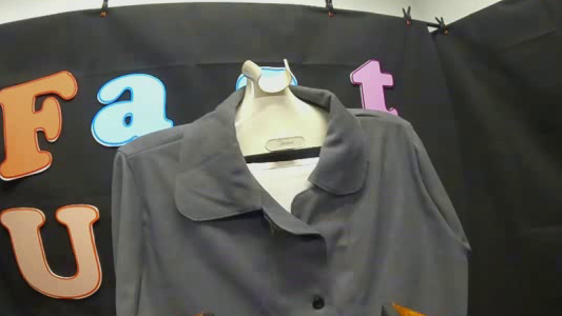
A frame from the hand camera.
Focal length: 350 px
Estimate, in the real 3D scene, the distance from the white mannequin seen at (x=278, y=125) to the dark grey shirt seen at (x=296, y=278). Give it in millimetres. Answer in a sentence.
The dark grey shirt seen at (x=296, y=278) lies at a distance from the white mannequin seen at (x=278, y=125) of about 209 mm.

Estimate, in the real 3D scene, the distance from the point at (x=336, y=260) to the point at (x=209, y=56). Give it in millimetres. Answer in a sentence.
The point at (x=209, y=56) lies at a distance from the point at (x=336, y=260) of about 958 mm.

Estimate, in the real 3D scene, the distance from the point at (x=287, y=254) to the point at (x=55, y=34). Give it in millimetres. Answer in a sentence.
The point at (x=55, y=34) lies at a distance from the point at (x=287, y=254) of about 1212 mm.

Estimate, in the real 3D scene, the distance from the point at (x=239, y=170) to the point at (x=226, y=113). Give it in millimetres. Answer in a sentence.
The point at (x=226, y=113) lies at a distance from the point at (x=239, y=170) of about 88 mm.

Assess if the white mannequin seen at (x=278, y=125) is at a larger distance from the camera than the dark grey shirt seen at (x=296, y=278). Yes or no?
yes

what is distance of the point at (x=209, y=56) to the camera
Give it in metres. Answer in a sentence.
Measured from the camera, the point at (x=209, y=56) is 1.104 m away.

